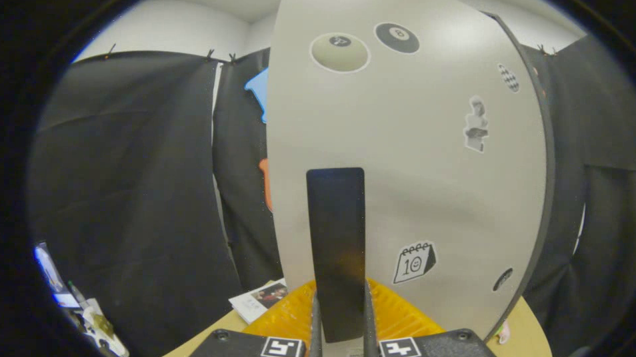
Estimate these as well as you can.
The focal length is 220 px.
Could you check which is nearer to the camera, the spot at 208,76 or the spot at 171,260?
Answer: The spot at 171,260, by the look of it.
Estimate depth: the spot at 239,215.
Answer: Its depth is about 96.8 centimetres.
Of the two, the spot at 187,266 and the spot at 233,264, which is closest to the camera?
Answer: The spot at 187,266 is closer.
Checking: how far is the spot at 203,123 from my camera right now?
Answer: Estimated at 96.3 centimetres.
What is the distance between the spot at 239,215 and the spot at 233,264, measured point to point?
Answer: I'd say 33.0 centimetres.
What distance is the spot at 193,185 from the camera at?
Answer: It's roughly 91.0 centimetres from the lens.
